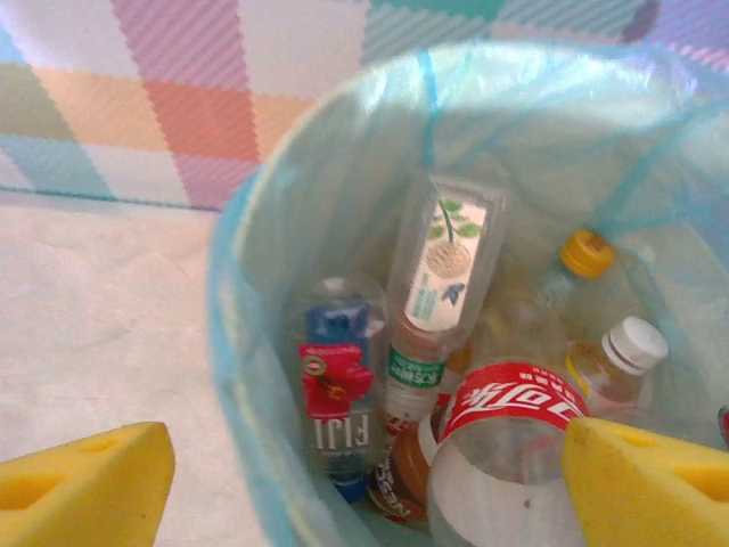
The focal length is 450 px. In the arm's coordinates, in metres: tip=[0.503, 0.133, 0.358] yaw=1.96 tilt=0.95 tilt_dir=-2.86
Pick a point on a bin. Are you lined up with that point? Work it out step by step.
Bin: at (606, 139)
Spot straight below the gripper: (311, 492)
Gap right in the picture ≈ 0.147 m
Gap up in the picture ≈ 0.168 m
Picture right, in the arm's axes = (cos(yaw), sin(yaw)) = (cos(1.96), sin(1.96)) = (-0.379, 0.925)
Picture up, in the arm's axes = (-sin(yaw), cos(yaw)) = (-0.925, -0.379)
Move = gap right * picture right + gap up * picture up = 0.147 * (-0.379, 0.925) + 0.168 * (-0.925, -0.379) = (-0.211, 0.072) m
New position = tip + move = (0.503, 0.133) + (-0.211, 0.072) = (0.292, 0.205) m
Distance to move = sqrt((-0.211)^2 + 0.072^2) = 0.223 m
Lined up (within 0.02 m)? 0.223 >= 0.02, so no
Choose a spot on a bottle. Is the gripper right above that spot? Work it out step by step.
Bottle: at (608, 369)
Spot straight below the gripper: (311, 492)
Gap right in the picture ≈ 0.175 m
Gap up in the picture ≈ 0.063 m
Picture right, in the arm's axes = (cos(yaw), sin(yaw)) = (cos(1.96), sin(1.96)) = (-0.379, 0.925)
Picture up, in the arm's axes = (-sin(yaw), cos(yaw)) = (-0.925, -0.379)
Move = gap right * picture right + gap up * picture up = 0.175 * (-0.379, 0.925) + 0.063 * (-0.925, -0.379) = (-0.125, 0.138) m
New position = tip + move = (0.503, 0.133) + (-0.125, 0.138) = (0.378, 0.271) m
Distance to move = sqrt((-0.125)^2 + 0.138^2) = 0.186 m
Lined up (within 0.02 m)? 0.186 >= 0.02, so no
